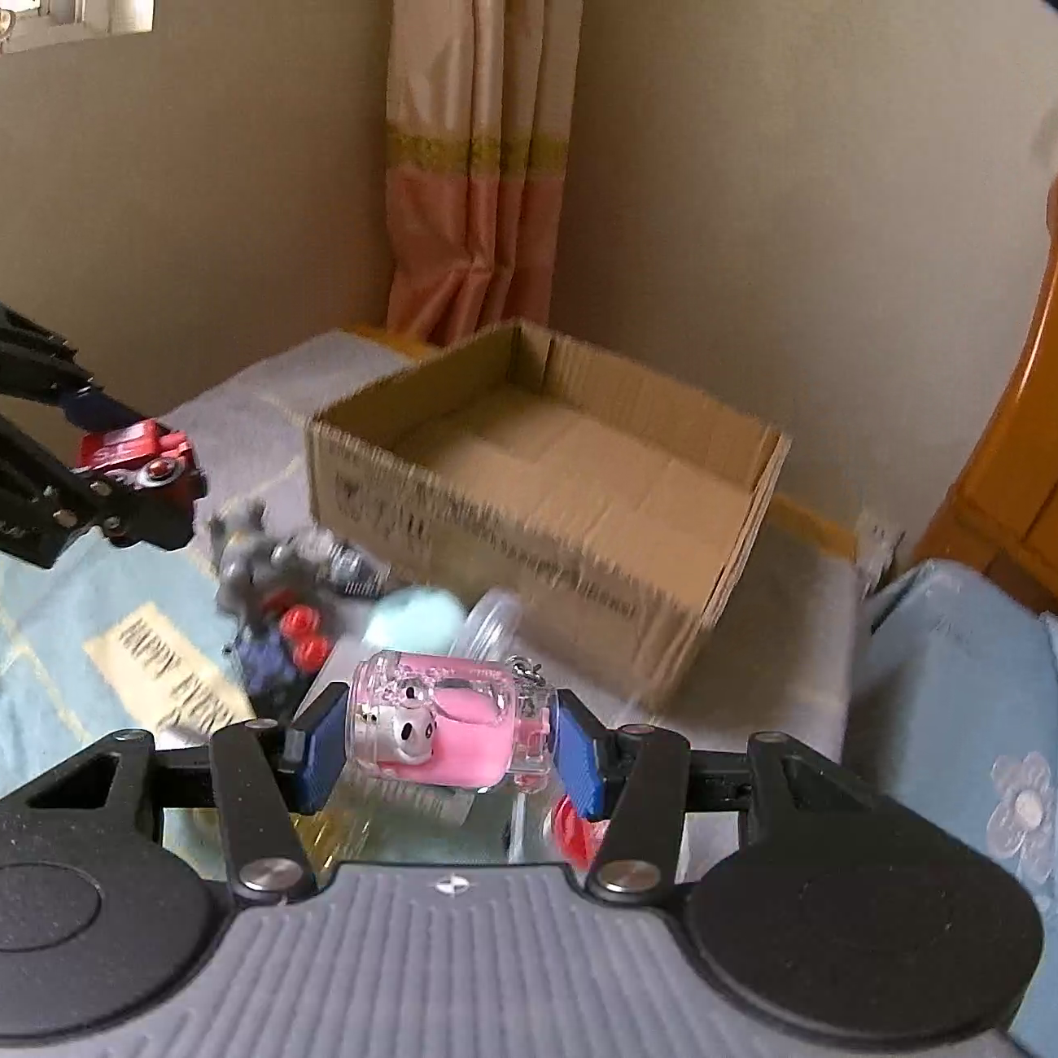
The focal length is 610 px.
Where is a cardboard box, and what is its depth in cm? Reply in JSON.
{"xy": [529, 461], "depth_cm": 44.3}
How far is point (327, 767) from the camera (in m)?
0.105
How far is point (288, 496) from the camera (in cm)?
41.5
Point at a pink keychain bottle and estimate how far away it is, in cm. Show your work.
Position in the image: (439, 721)
Edges: (446, 785), (454, 658)
Size in pixels = √((454 − 446)² + (785 − 658)²) = 127 px
True size ≈ 2.9 cm
Depth = focal length × true size ÷ size in pixels = 610 × 2.9 ÷ 127 = 13.9 cm
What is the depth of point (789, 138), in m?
0.626
